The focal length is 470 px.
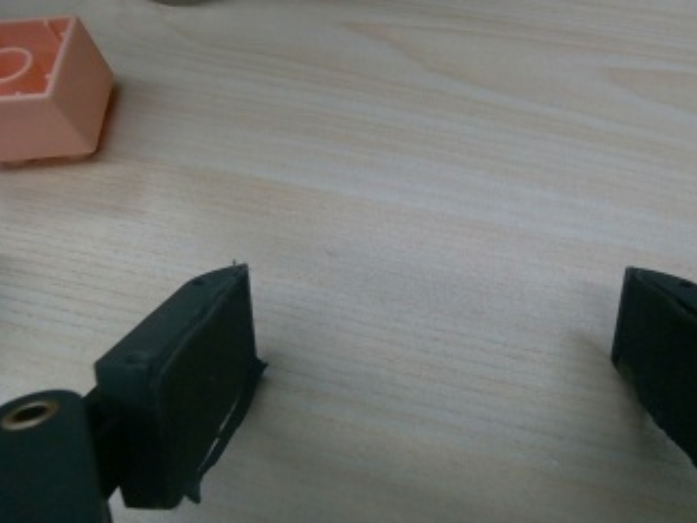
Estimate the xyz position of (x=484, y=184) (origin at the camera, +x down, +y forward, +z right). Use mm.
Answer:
(-21, 124, 37)

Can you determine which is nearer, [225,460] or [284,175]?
[225,460]

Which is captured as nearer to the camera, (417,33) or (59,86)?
(59,86)

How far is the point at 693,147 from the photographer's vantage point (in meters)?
0.125

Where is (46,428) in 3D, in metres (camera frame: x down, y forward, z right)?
(0.019, 0.055, -0.033)

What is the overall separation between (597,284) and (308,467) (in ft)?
0.251

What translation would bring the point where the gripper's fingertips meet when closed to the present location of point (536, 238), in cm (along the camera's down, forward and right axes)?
(-1.4, 0.3, 2.8)

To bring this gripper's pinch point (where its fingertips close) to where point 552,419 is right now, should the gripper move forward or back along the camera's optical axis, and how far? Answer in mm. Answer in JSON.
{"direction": "back", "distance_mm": 18}

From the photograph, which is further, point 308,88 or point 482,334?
point 308,88

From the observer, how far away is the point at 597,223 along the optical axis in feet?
0.377

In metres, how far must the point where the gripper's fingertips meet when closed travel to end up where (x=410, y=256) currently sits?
0.011

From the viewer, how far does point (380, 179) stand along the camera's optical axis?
12.7 centimetres

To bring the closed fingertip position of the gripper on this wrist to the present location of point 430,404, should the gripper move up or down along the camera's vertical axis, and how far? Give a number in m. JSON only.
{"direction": "down", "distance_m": 0.021}

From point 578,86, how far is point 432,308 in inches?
3.50

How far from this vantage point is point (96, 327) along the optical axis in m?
0.112

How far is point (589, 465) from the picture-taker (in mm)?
88

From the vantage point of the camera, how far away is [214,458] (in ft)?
0.311

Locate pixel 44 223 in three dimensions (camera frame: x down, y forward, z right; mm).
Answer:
(-10, 129, -78)

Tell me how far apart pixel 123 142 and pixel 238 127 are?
33 millimetres

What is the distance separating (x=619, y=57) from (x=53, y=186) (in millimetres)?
173

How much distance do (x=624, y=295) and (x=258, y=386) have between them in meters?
0.075

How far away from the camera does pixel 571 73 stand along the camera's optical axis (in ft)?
0.467

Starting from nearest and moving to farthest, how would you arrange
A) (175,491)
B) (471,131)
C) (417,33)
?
1. (175,491)
2. (471,131)
3. (417,33)

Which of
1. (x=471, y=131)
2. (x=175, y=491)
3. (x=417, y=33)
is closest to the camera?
(x=175, y=491)

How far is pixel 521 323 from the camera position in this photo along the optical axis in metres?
0.104

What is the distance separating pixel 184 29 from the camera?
0.166 metres

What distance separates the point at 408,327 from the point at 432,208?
3.4cm
